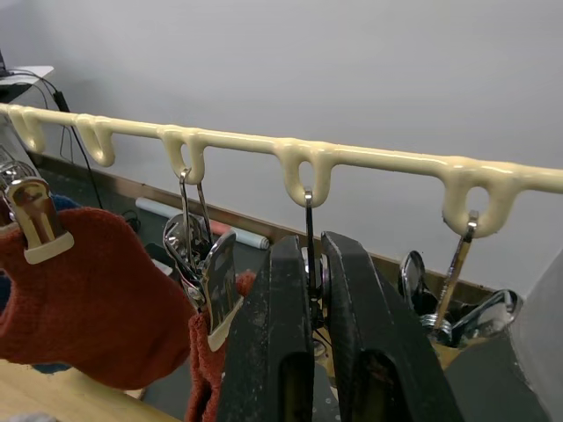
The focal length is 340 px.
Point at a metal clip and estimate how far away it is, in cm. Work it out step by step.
Pixel: (30, 202)
Endpoints: (25, 178), (52, 257)
Size in the image = sqrt((52 - 25)^2 + (257 - 178)^2) = 83 px
Actual size ≈ 4.0 cm
Depth = focal length * actual size / size in the image = 340 * 4.0 / 83 = 16.4 cm
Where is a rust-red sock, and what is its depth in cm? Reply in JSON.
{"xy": [94, 309], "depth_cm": 19.9}
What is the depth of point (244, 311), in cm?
6.9
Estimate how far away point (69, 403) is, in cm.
28.6
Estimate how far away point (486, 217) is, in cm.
10.0
